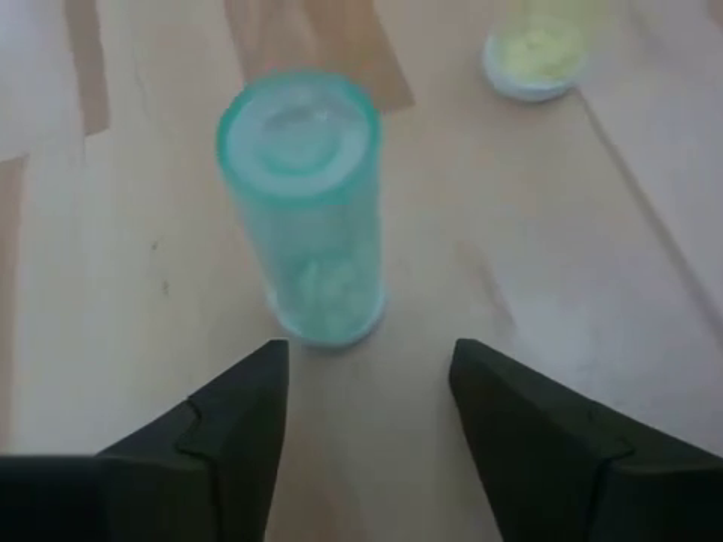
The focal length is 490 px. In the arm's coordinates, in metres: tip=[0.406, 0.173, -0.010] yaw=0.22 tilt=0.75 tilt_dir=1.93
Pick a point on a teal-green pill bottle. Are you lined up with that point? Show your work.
Teal-green pill bottle: pixel (300, 130)
Spot straight below the gripper: (374, 361)
Error right in the image ≈ -0.007 m
Error up in the image ≈ 0.018 m
Image right, in the arm's axes = (cos(yaw), sin(yaw)) = (cos(0.22), sin(0.22)) = (0.976, 0.218)
Image up, in the arm's axes = (-sin(yaw), cos(yaw)) = (-0.218, 0.976)
Move = error right × image right + error up × image up = -0.007 × (0.976, 0.218) + 0.018 × (-0.218, 0.976) = (-0.011, 0.016) m
Target = tip + move = (0.406, 0.173) + (-0.011, 0.016) = (0.395, 0.189) m
Distance to move = √((-0.011)² + 0.016²) = 0.019 m
Lined up (within 0.02 m)? 0.019 < 0.02, so yes
